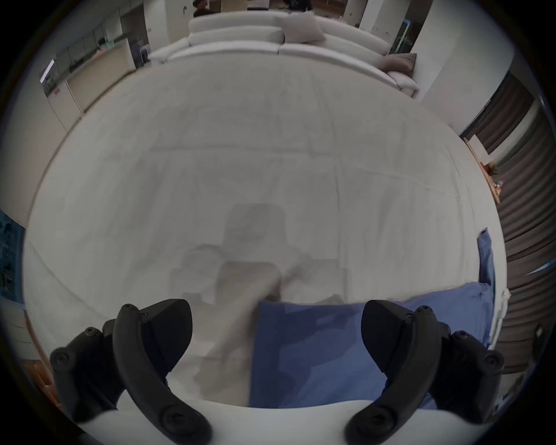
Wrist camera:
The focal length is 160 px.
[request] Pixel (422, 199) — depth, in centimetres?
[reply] Pixel (422, 199) sits about 17.9 cm away.
